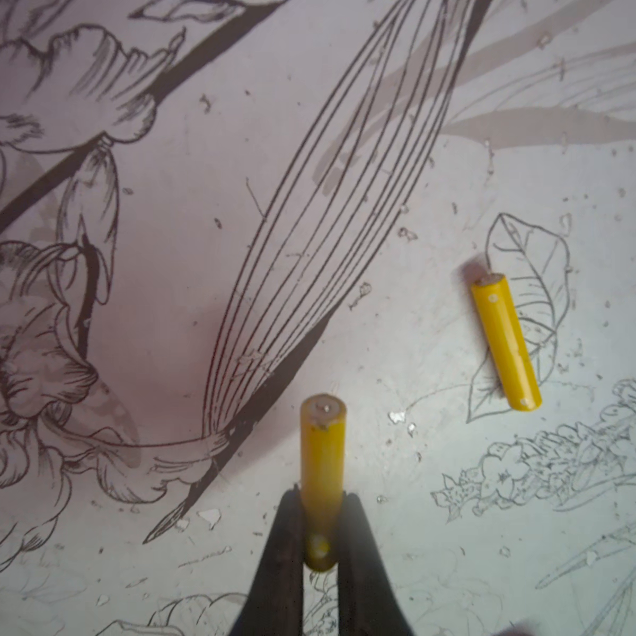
[request] I need the length of the yellow battery. In metres, please. Tell me briefly.
[reply] In real life, the yellow battery is about 0.045 m long.
[request] From this vantage point, how far off is the yellow battery in metres? Tell me briefly.
[reply] Relative to the camera, the yellow battery sits at a depth of 0.078 m.
